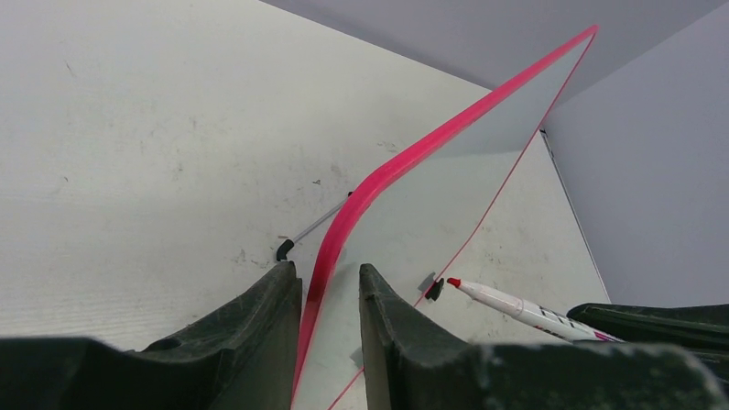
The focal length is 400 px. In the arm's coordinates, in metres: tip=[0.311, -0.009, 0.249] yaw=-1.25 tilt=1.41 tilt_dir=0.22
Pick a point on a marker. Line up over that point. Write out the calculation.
Marker: pixel (521, 309)
Going straight down, the gripper lands at: (175, 360)
Error right in the image ≈ 0.084 m
Error up in the image ≈ -0.006 m, after correcting for the viewing angle (in raw pixels, the point is above the landing spot)
Image right, in the arm's axes = (cos(yaw), sin(yaw)) = (cos(-1.25), sin(-1.25)) = (0.315, -0.949)
Image up, in the arm's axes = (-sin(yaw), cos(yaw)) = (0.949, 0.315)
Move = error right * image right + error up * image up = 0.084 * (0.315, -0.949) + (-0.006) * (0.949, 0.315) = (0.021, -0.082) m
Target = tip + move = (0.311, -0.009) + (0.021, -0.082) = (0.332, -0.091) m
Distance to move = sqrt(0.021^2 + (-0.082)^2) = 0.085 m
Lined up before the move (within 0.02 m)? 0.085 >= 0.02, so no
